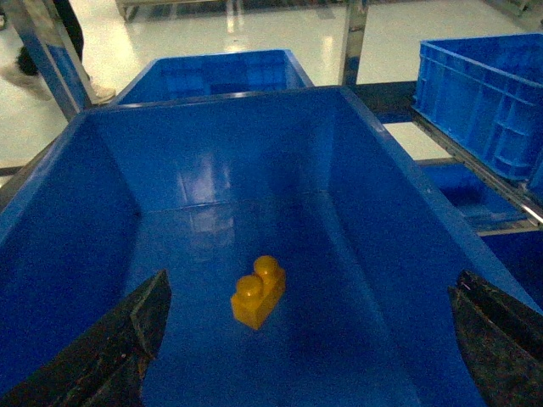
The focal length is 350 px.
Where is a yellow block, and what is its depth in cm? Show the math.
Pixel: (259, 290)
Opposite edges: (239, 319), (277, 262)
Span in pixels = √((277 − 239)² + (319 − 262)²) = 69 px
Actual span ≈ 7.5 cm
Depth = focal length × actual span ÷ span in pixels = 350 × 7.5 ÷ 69 = 38.0 cm
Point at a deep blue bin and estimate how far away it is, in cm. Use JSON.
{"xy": [274, 69], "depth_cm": 82.6}
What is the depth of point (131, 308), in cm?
8.2
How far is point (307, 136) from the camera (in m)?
0.494
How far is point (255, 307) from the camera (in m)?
0.349
